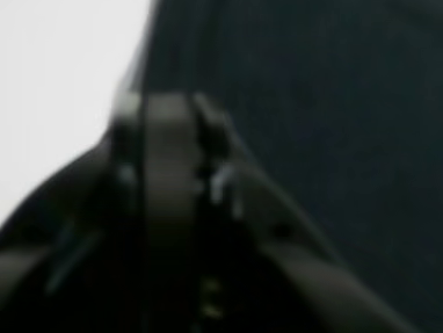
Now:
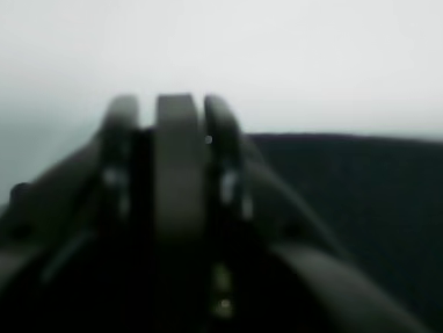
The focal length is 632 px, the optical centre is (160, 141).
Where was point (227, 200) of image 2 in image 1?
on the gripper
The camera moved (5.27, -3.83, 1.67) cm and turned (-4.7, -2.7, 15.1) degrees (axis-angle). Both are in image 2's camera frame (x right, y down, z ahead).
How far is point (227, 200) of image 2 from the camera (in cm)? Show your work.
In image 1: it moves with the camera, so can't triangulate
Depth ~ 9.9 cm
